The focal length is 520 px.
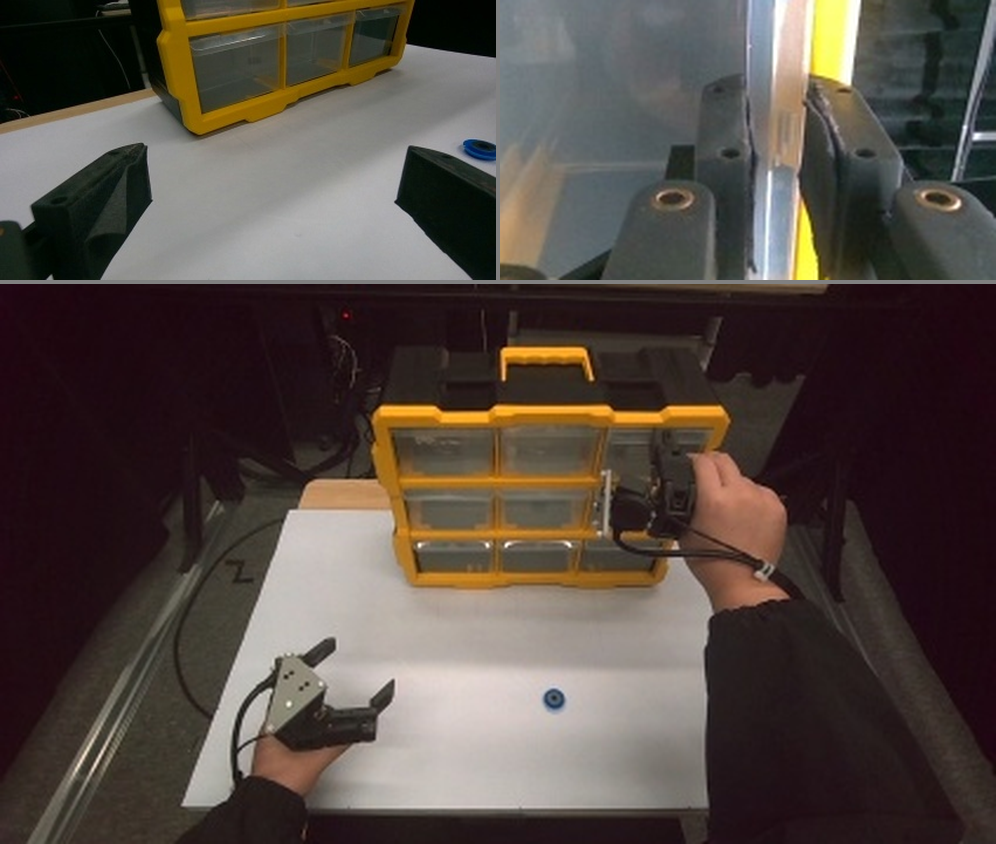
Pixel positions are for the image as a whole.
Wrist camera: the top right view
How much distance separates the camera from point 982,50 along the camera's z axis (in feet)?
6.484

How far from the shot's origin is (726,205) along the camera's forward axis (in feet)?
0.268

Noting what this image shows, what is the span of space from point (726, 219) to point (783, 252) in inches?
1.34

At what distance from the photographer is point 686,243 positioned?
0.064 m

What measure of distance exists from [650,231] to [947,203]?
43 millimetres

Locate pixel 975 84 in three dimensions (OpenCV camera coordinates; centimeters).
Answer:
(89.0, -22.0, 202.9)

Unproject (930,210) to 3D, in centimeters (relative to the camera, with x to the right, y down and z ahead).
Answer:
(2.6, 1.0, 7.4)

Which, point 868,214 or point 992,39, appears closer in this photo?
point 868,214

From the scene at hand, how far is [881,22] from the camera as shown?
193.0cm

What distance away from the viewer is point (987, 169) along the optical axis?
2123mm

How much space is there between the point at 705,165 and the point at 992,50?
2175mm

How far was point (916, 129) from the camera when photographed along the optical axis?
2.141 meters

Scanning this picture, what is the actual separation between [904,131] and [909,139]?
4.0 centimetres

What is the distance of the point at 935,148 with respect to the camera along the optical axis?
217.2 centimetres

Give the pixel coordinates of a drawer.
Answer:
[576,22]

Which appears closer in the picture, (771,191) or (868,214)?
(868,214)

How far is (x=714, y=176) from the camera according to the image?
81 millimetres
